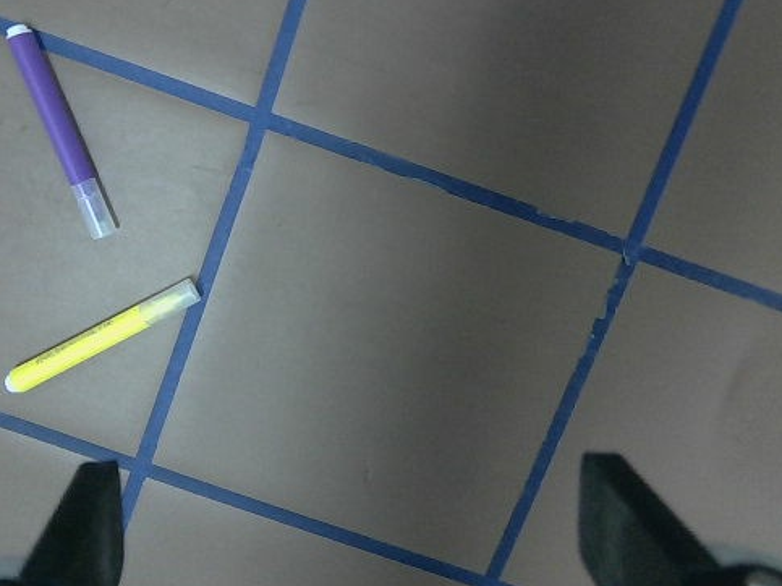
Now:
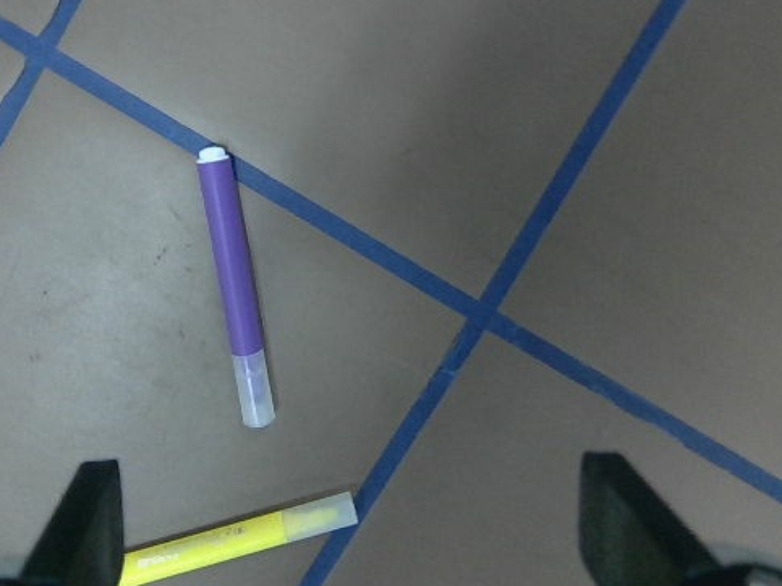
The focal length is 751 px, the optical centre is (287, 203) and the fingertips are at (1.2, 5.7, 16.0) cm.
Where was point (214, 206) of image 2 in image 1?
[26, 70]
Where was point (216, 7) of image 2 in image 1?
out of view
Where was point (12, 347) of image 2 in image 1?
out of view
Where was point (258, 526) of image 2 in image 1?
[122, 320]
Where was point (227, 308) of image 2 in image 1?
[56, 148]
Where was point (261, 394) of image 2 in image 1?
[100, 212]
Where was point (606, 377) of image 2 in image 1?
[371, 149]
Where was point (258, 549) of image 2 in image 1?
[127, 336]
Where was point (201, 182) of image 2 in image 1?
[13, 54]
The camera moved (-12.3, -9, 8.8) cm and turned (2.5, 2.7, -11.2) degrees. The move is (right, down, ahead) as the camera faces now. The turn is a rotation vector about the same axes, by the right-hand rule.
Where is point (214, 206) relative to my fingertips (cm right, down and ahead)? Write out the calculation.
In image 1: (26, 70)
Lens distortion: small
Without the rotation = (26, 70) rotated by (-2.5, -2.7, 11.2) degrees = (16, 50)
Disparity in x = 16 - 214 = -198 px
Pixels from centre = 16 - 287 = -271 px
Depth = (focal length · move right - pixels from centre · move ahead) / disparity = (751 · (-12.3) - (-271) · 8.8) / (-198) = (-9237.3 - (-2384.8)) / (-198) = -6852.5 / (-198) = 34.6 cm
Right of the camera = (x - centre x) · depth / focal length = (214 - 287) · 34.6 / 751 = -3.4 cm
Down from the camera = (y - centre y) · depth / focal length = (206 - 203) · 34.6 / 751 = 0.1 cm
Offset = (right, down, depth) - fingertips = (-3.4, 0.1, 34.6) - (1.2, 5.7, 16.0) = (-4.6, -5.6, 18.6) cm
Between the fingers? no
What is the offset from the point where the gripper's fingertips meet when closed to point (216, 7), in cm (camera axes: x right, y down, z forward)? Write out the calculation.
In image 1: out of view, so can't triangulate
Estimated depth ≈ 34.7 cm
Right of the camera = (x - centre x) · depth / focal length = (216 - 287) · 34.7 / 751 = -3.3 cm
Down from the camera = (y - centre y) · depth / focal length = (7 - 203) · 34.7 / 751 = -9.1 cm
Offset = (right, down, depth) - fingertips = (-3.3, -9.1, 34.7) - (1.2, 5.7, 16.0) = (-4.5, -14.8, 18.7) cm
Between the fingers? no
